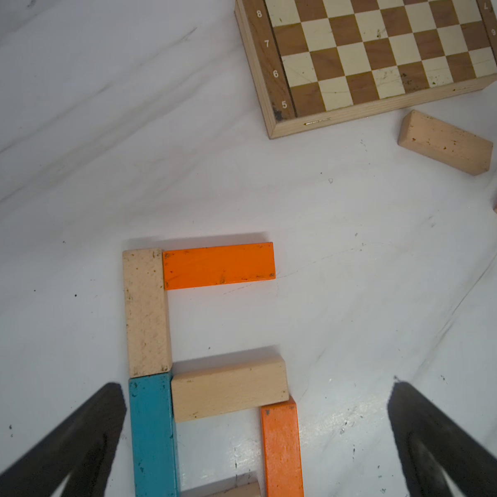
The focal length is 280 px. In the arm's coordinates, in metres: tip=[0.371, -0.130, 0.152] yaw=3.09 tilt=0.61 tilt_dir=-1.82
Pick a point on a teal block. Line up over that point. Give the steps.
Teal block: pixel (155, 458)
Going straight down, the gripper lands at: (235, 329)
Error right in the picture ≈ -0.059 m
Error up in the picture ≈ -0.082 m
Picture right, in the arm's axes = (cos(yaw), sin(yaw)) = (cos(3.09), sin(3.09)) = (-0.999, 0.052)
Picture up, in the arm's axes = (-sin(yaw), cos(yaw)) = (-0.052, -0.999)
Move = error right × picture right + error up × picture up = -0.059 × (-0.999, 0.052) + (-0.082) × (-0.052, -0.999) = (0.063, 0.079) m
Goal = tip + move = (0.371, -0.130) + (0.063, 0.079) = (0.434, -0.051) m
Distance to move = √(0.063² + 0.079²) = 0.101 m
Lined up before moving (within 0.02 m)? 0.101 ≥ 0.02, so no
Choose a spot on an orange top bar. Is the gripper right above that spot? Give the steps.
Orange top bar: pixel (208, 266)
Going straight down, the gripper lands at: (235, 329)
Error right in the picture ≈ -0.023 m
Error up in the picture ≈ 0.049 m
Picture right, in the arm's axes = (cos(yaw), sin(yaw)) = (cos(3.09), sin(3.09)) = (-0.999, 0.052)
Picture up, in the arm's axes = (-sin(yaw), cos(yaw)) = (-0.052, -0.999)
Move = error right × picture right + error up × picture up = -0.023 × (-0.999, 0.052) + 0.049 × (-0.052, -0.999) = (0.020, -0.050) m
Goal = tip + move = (0.371, -0.130) + (0.020, -0.050) = (0.391, -0.180) m
Distance to move = √(0.020² + (-0.050)²) = 0.054 m
Lined up (within 0.02 m)? 0.054 ≥ 0.02, so no
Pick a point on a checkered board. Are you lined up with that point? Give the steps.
Checkered board: pixel (337, 54)
Going straight down, the gripper lands at: (235, 329)
Error right in the picture ≈ 0.085 m
Error up in the picture ≈ 0.219 m
Picture right, in the arm's axes = (cos(yaw), sin(yaw)) = (cos(3.09), sin(3.09)) = (-0.999, 0.052)
Picture up, in the arm's axes = (-sin(yaw), cos(yaw)) = (-0.052, -0.999)
Move = error right × picture right + error up × picture up = 0.085 × (-0.999, 0.052) + 0.219 × (-0.052, -0.999) = (-0.096, -0.214) m
Goal = tip + move = (0.371, -0.130) + (-0.096, -0.214) = (0.275, -0.344) m
Distance to move = √((-0.096)² + (-0.214)²) = 0.235 m
Lined up (within 0.02 m)? 0.235 ≥ 0.02, so no
